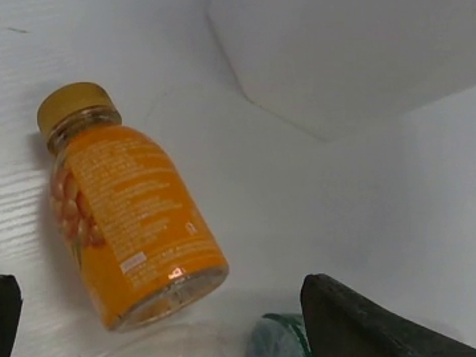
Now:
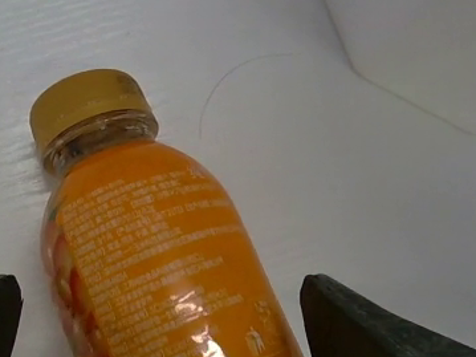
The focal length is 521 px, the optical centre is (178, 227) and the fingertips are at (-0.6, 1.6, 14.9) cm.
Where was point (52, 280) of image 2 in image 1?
[62, 204]
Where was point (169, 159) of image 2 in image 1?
[132, 131]
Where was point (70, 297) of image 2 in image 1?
[76, 210]
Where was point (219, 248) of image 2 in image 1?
[166, 178]
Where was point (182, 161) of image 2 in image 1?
[140, 133]
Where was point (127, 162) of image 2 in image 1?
[107, 133]
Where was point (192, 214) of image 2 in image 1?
[150, 159]
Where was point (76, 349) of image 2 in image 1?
[79, 246]
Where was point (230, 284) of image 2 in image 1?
[174, 197]
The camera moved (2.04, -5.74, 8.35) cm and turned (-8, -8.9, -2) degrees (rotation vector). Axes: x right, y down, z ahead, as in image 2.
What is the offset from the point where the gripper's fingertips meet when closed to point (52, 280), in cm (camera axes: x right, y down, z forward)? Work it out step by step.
Same point in image 1: (62, 204)
Lens distortion: small
Corrected for the turn = (62, 204) rotated by (8, 8.9, 2) degrees = (146, 129)
Parallax in y = 129 - 280 = -151 px
Pixels from centre = 129 - 227 = -98 px
Depth = (focal length × move down - pixels from centre × move ahead) / parallax = (521 × (-5.74) - (-98) × 8.35) / (-151) = (-2990.54 - (-818.3)) / (-151) = -2172.24 / (-151) = 14.4 cm
Right of the camera = (x - centre x) × depth / focal length = (52 - 178) × 14.4 / 521 = -3.5 cm
Down from the camera = (y - centre y) × depth / focal length = (280 - 227) × 14.4 / 521 = 1.5 cm
Offset = (right, down, depth) - fingertips = (-3.5, 1.5, 14.4) - (-0.6, 1.6, 14.9) = (-2.9, -0.1, -0.5) cm
Would the fingertips close on that exact spot? maybe
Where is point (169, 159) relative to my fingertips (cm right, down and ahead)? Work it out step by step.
Same point in image 1: (132, 131)
Lens distortion: small
Corrected for the turn = (132, 131) rotated by (8, 8.9, 2) degrees = (218, 53)
Parallax in y = 53 - 159 = -106 px
Pixels from centre = 53 - 227 = -174 px
Depth = (focal length × move down - pixels from centre × move ahead) / parallax = (521 × (-5.74) - (-174) × 8.35) / (-106) = (-2990.54 - (-1452.9)) / (-106) = -1537.64 / (-106) = 14.5 cm
Right of the camera = (x - centre x) × depth / focal length = (169 - 178) × 14.5 / 521 = -0.3 cm
Down from the camera = (y - centre y) × depth / focal length = (159 - 227) × 14.5 / 521 = -1.9 cm
Offset = (right, down, depth) - fingertips = (-0.3, -1.9, 14.5) - (-0.6, 1.6, 14.9) = (0.3, -3.5, -0.4) cm
Would the fingertips close on that exact spot? no
